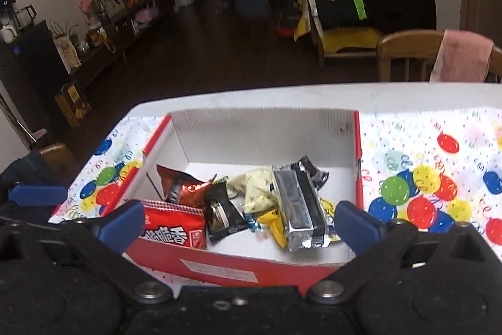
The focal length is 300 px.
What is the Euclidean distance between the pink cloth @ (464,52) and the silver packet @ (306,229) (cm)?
69.9 centimetres

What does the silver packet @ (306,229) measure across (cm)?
4.7 centimetres

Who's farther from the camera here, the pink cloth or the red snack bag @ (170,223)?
The pink cloth

